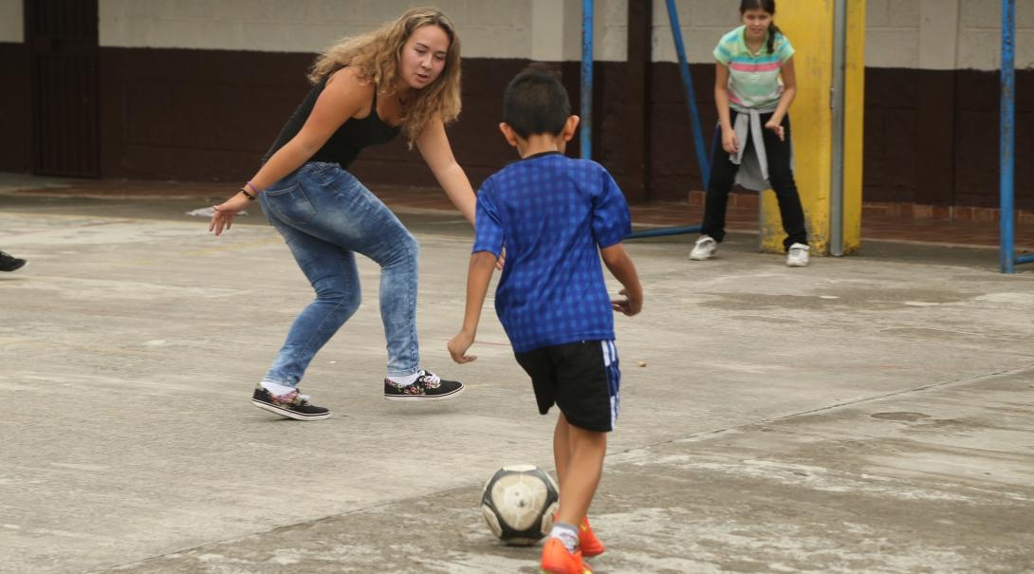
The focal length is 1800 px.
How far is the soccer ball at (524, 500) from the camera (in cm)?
473.0
